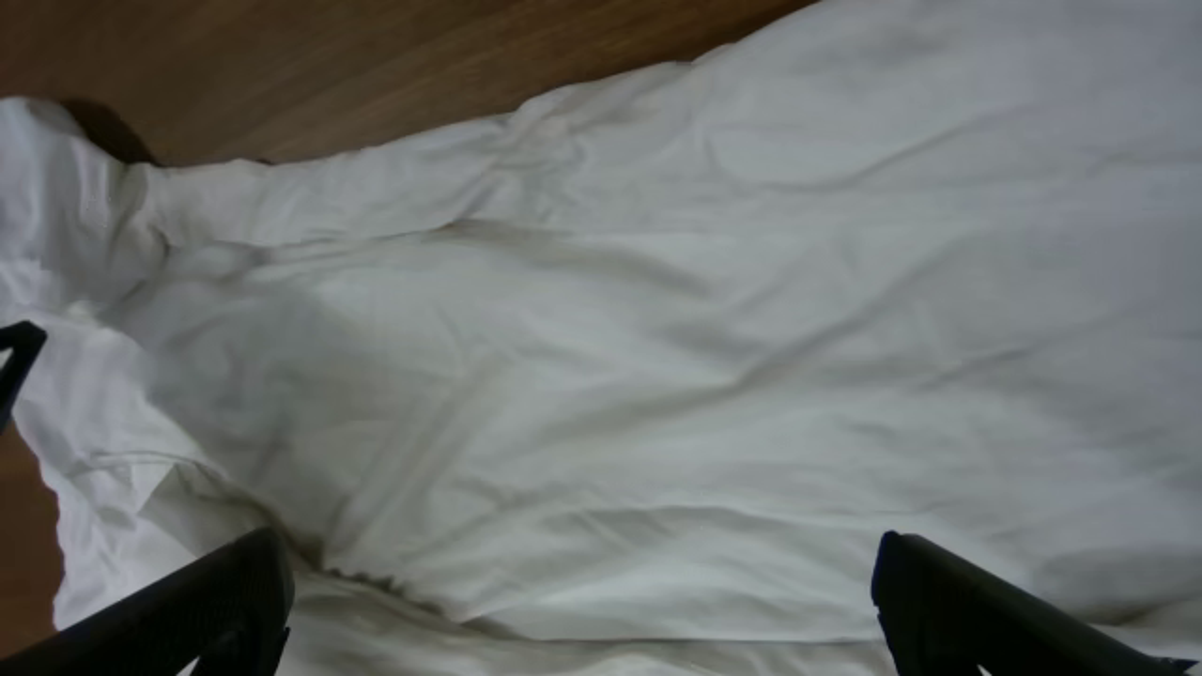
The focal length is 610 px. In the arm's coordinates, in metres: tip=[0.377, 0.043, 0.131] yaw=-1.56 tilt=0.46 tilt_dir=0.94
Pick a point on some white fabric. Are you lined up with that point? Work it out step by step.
White fabric: at (699, 322)
Spot straight below the gripper: (737, 374)
Gap right in the picture ≈ -0.016 m
Gap up in the picture ≈ 0.019 m
Picture right, in the arm's axes = (cos(yaw), sin(yaw)) = (cos(-1.56), sin(-1.56)) = (0.011, -1.000)
Picture up, in the arm's axes = (-sin(yaw), cos(yaw)) = (1.000, 0.011)
Move = gap right × picture right + gap up × picture up = -0.016 × (0.011, -1.000) + 0.019 × (1.000, 0.011) = (0.019, 0.016) m
Target = tip + move = (0.377, 0.043) + (0.019, 0.016) = (0.396, 0.059) m
Length of the move = √(0.019² + 0.016²) = 0.025 m
Lined up (within 0.02 m)? 0.025 ≥ 0.02, so no
